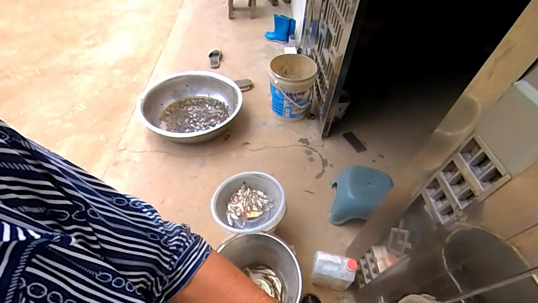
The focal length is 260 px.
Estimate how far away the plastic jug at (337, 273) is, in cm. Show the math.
Endpoints: (312, 266), (355, 276)
Actual size ≈ 17.9 cm
Size in pixels = √((355 − 312)² + (276 − 266)²) = 44 px
Depth = focal length × actual size ÷ size in pixels = 260 × 17.9 ÷ 44 = 105.8 cm
